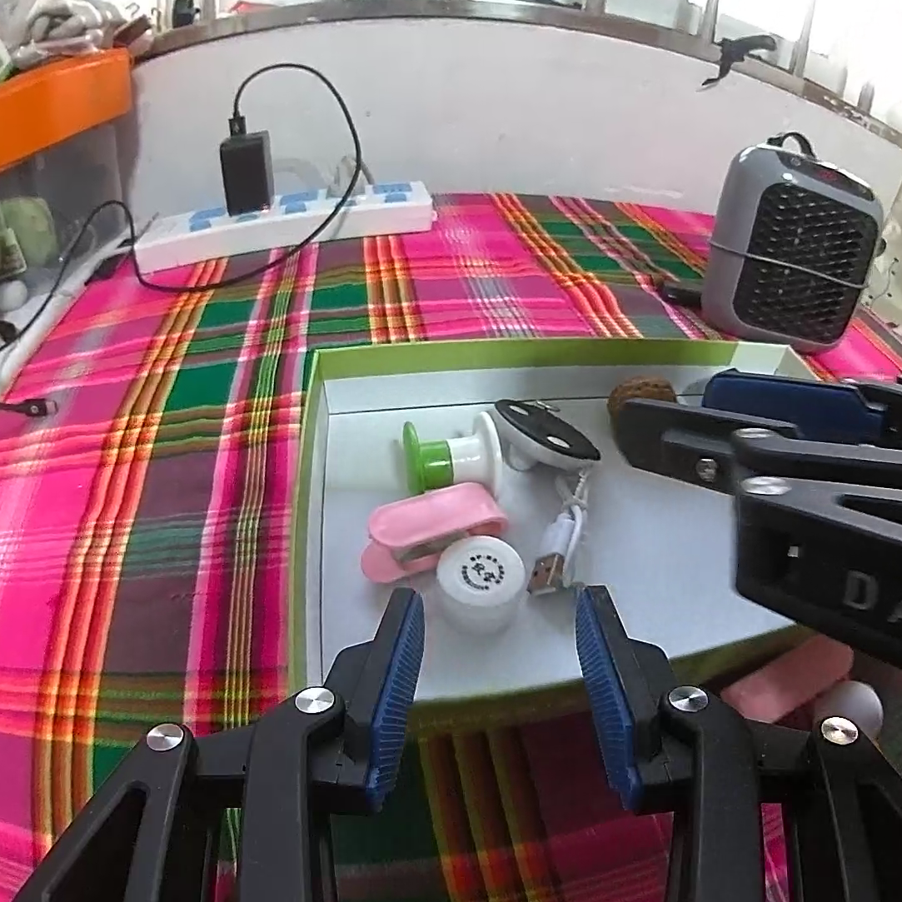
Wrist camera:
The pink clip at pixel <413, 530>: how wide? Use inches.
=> 0.8 inches
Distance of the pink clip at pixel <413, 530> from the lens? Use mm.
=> 152 millimetres
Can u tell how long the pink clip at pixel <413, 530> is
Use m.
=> 0.047 metres
